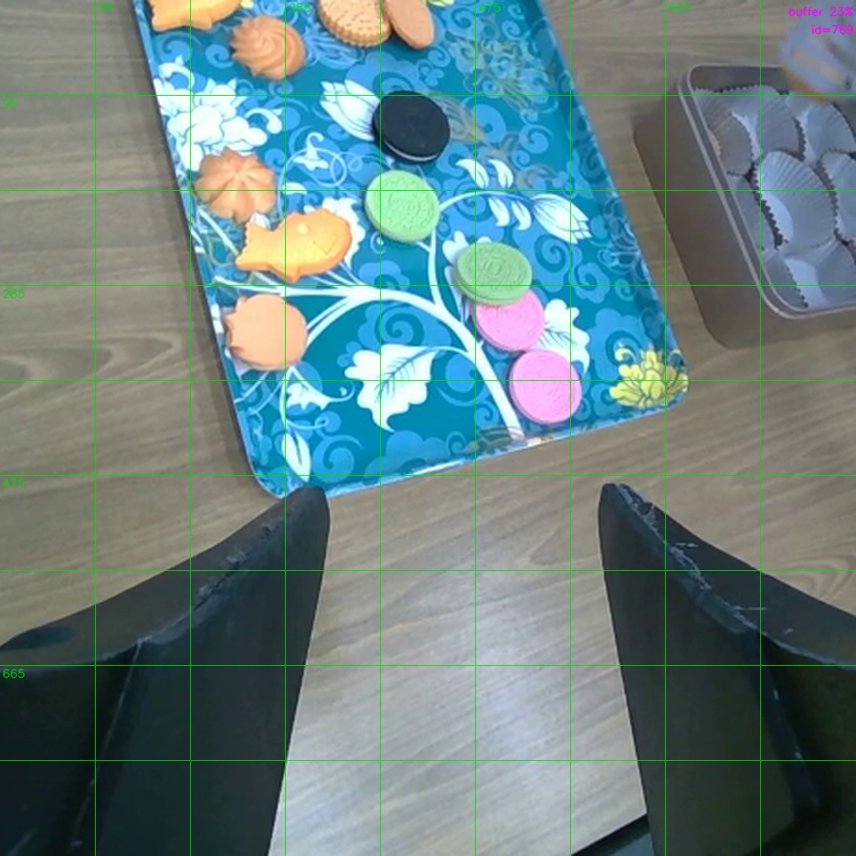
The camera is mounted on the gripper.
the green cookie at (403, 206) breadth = 1.7 inches
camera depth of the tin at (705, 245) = 18.6 inches
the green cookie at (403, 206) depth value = 16.4 inches
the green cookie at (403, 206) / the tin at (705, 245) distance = 7.9 inches
